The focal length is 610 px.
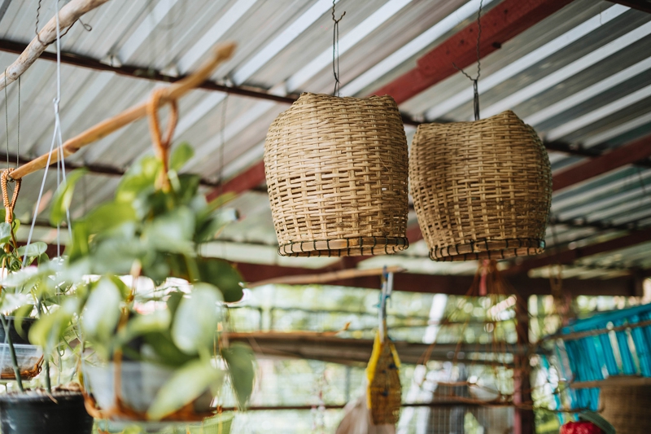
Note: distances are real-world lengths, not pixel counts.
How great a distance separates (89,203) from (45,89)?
6.42ft

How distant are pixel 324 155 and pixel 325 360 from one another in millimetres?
3854

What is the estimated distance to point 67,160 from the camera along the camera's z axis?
3.95 metres

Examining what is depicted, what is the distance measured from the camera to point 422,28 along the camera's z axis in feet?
8.86

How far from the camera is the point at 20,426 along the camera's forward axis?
1003mm

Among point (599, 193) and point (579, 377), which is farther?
point (599, 193)

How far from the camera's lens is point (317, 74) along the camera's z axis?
3029mm

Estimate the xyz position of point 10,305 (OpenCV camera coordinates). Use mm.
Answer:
(-617, 174, 1202)

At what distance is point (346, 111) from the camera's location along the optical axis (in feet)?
4.83

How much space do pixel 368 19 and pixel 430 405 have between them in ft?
9.21

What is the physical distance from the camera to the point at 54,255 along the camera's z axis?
4309 mm

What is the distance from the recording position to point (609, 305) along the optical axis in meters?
9.12

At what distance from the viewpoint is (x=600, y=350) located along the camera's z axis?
398 centimetres

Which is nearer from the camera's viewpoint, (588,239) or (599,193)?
(599,193)

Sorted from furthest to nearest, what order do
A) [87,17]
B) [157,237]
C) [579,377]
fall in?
[579,377]
[87,17]
[157,237]

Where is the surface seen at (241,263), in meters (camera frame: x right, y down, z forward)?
(-0.74, 0.41, 5.37)

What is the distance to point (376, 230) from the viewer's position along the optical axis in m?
1.44

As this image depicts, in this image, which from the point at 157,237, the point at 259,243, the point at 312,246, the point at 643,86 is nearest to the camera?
the point at 157,237

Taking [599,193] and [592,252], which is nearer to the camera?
[599,193]

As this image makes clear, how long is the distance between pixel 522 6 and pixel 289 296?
24.8ft

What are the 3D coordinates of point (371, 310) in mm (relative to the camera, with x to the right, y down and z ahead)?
(701, 1427, 9344)

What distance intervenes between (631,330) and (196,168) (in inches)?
117

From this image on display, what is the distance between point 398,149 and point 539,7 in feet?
3.71
